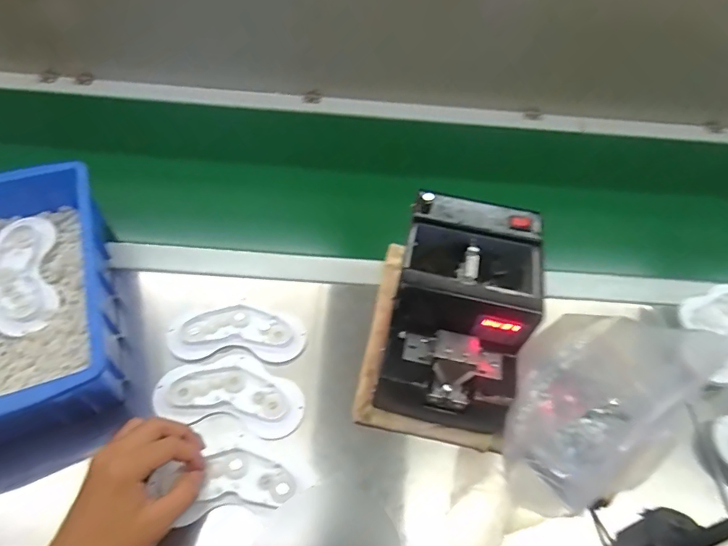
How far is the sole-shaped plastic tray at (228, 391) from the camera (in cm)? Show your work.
Opposite edges: (157, 382), (304, 411)
Physical size ≈ 15.5 cm
Size in the image = sqrt((304 - 157)^2 + (411 - 382)^2) = 150 px
Focal length ≈ 450 px
Depth = focal length * physical size / size in the image = 450 * 15.5 / 150 = 46.5 cm
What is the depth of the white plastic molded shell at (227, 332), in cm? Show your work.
Opposite edges: (166, 336), (306, 339)
Physical size ≈ 15.8 cm
Size in the image = sqrt((306 - 166)^2 + (339 - 336)^2) = 140 px
Depth = focal length * physical size / size in the image = 450 * 15.8 / 140 = 50.8 cm
